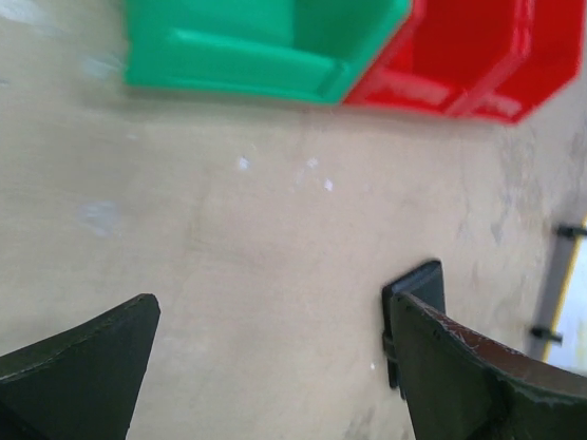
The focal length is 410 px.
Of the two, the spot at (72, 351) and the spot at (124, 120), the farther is the spot at (124, 120).
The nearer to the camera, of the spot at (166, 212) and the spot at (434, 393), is the spot at (434, 393).
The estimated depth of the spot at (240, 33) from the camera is 23.2cm.
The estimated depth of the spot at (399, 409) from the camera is 38.1cm.
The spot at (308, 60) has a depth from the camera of 20.4cm.
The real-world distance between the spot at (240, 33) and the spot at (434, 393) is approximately 20.7cm.
